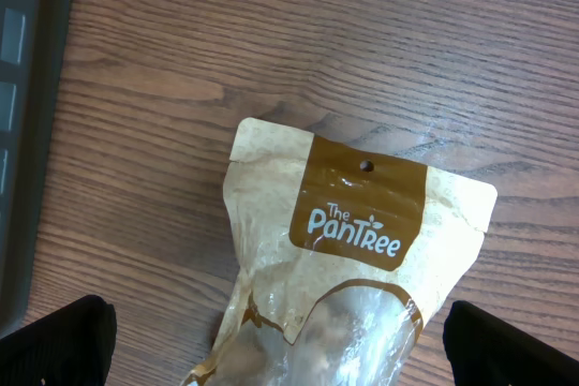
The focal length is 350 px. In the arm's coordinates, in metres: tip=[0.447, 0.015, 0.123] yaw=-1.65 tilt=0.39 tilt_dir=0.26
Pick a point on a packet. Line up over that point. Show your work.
Packet: at (358, 223)
Where the gripper would land: (295, 244)
Gap right in the image ≈ 0.032 m
Gap up in the image ≈ 0.011 m
Image right, in the arm's axes = (cos(yaw), sin(yaw)) = (cos(-1.65), sin(-1.65)) = (-0.079, -0.997)
Image up, in the arm's axes = (-sin(yaw), cos(yaw)) = (0.997, -0.079)
Move = gap right * image right + gap up * image up = 0.032 * (-0.079, -0.997) + 0.011 * (0.997, -0.079) = (0.008, -0.033) m
Target = tip + move = (0.447, 0.015) + (0.008, -0.033) = (0.455, -0.018) m
Distance to move = sqrt(0.008^2 + (-0.033)^2) = 0.034 m
Lined up before the move (within 0.02 m)? 0.034 >= 0.02, so no
